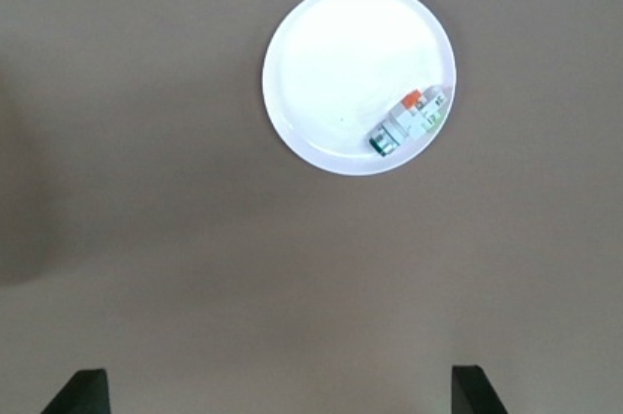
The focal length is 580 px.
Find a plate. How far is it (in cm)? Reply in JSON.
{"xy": [356, 45], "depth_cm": 55.6}
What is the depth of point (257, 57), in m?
0.561
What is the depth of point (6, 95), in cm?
56.4
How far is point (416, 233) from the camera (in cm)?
61.9
